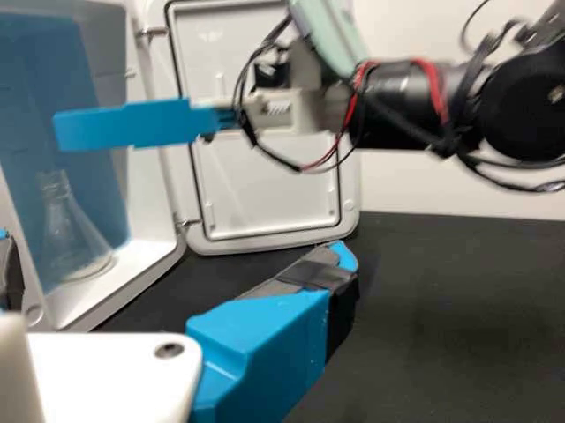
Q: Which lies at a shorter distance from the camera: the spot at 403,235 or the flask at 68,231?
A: the flask at 68,231
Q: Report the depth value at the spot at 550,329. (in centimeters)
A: 38.2 cm
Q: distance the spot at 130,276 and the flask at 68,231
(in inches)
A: 4.0 in
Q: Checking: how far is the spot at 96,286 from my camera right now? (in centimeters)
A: 49.5 cm
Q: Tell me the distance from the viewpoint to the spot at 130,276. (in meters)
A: 0.507 m
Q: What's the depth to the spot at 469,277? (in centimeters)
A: 48.3 cm
